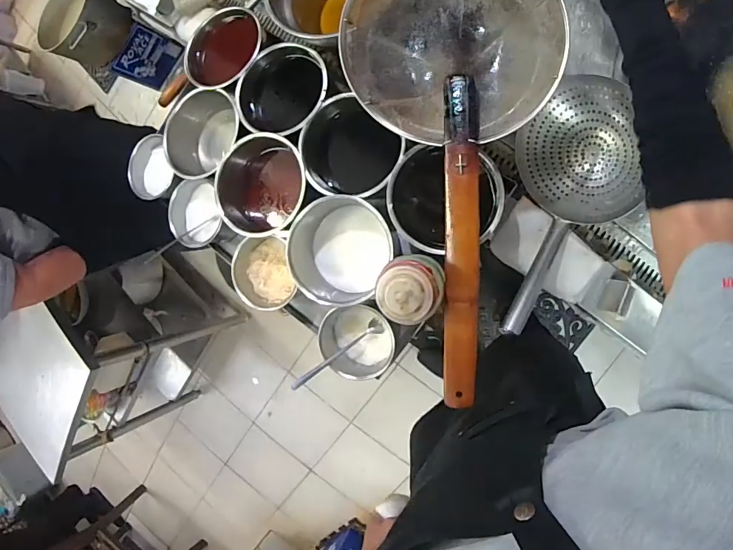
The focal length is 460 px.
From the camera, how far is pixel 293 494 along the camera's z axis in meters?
1.80

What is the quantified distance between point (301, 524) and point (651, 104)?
2017 mm

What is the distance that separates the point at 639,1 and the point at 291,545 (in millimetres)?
2180

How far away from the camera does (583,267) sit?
0.67 metres

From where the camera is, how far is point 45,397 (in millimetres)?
998

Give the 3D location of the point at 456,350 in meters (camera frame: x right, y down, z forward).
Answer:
(0.111, 0.096, 0.556)

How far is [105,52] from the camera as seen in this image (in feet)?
4.66

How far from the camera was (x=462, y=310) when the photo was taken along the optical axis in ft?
1.82

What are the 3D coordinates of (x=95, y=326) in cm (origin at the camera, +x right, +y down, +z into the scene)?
(-93.2, 19.4, 135.8)

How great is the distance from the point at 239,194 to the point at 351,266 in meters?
0.22

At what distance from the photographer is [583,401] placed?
51.7 cm

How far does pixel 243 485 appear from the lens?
1.89 meters

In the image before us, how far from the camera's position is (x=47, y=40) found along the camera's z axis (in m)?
1.28

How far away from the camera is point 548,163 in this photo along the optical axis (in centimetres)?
68.5

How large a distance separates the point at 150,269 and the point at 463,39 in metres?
1.43

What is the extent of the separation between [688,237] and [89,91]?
2.60 metres

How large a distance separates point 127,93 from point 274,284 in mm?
1781

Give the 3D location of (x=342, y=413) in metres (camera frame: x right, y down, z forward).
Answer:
(-0.096, 0.522, 1.663)
